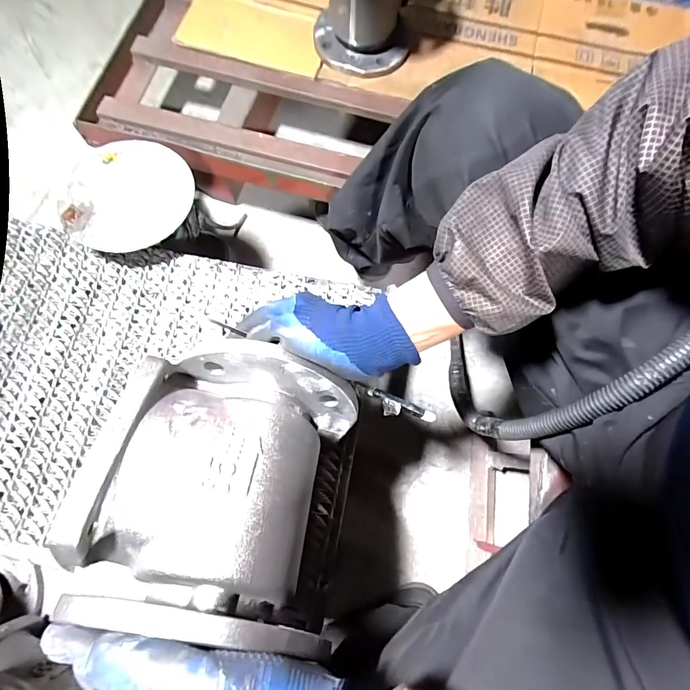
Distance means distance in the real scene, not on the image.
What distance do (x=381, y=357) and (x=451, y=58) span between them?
72.5 cm

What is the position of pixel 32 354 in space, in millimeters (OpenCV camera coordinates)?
(-387, 11, 493)

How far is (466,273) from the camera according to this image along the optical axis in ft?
0.881

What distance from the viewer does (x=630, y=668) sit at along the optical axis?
246 mm

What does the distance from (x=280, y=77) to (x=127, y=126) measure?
27.8 centimetres

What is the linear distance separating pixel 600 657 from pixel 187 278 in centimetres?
54.3

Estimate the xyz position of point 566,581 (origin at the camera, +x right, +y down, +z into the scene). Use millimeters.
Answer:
(166, 177, 298)

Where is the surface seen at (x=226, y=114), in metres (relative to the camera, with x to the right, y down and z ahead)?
(-0.253, -0.492, 0.851)

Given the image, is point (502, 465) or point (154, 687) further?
point (502, 465)

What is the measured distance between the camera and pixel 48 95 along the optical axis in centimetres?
86.2

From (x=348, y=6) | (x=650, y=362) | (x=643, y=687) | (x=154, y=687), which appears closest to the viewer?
(x=154, y=687)

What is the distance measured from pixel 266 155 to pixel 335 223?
250 millimetres

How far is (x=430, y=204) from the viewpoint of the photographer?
0.365 m

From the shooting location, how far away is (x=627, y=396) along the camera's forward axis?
0.319m

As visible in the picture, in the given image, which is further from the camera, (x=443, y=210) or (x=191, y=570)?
(x=443, y=210)

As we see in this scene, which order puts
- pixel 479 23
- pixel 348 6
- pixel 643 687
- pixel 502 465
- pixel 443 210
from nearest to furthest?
pixel 643 687
pixel 443 210
pixel 502 465
pixel 348 6
pixel 479 23

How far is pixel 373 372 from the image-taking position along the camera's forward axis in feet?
1.052

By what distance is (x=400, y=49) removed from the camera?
0.721m

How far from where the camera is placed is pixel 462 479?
647 mm

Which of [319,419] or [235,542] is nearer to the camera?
[235,542]

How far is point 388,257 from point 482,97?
251 millimetres

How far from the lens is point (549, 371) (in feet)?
1.219

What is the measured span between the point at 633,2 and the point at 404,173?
816 mm
